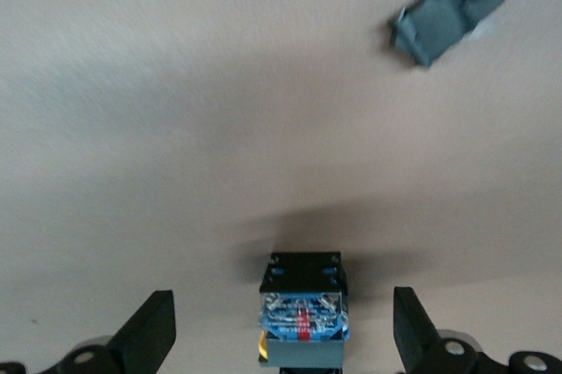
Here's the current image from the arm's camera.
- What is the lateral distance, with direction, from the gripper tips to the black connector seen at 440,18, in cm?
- Right: 5.4 centimeters
